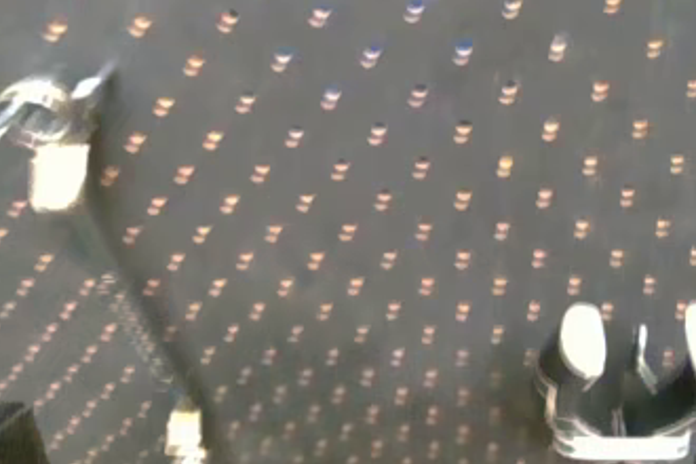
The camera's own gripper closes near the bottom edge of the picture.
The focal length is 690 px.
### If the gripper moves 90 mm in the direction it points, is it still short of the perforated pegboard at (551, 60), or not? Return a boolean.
True

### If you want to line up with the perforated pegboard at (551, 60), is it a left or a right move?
From what I can see, right.

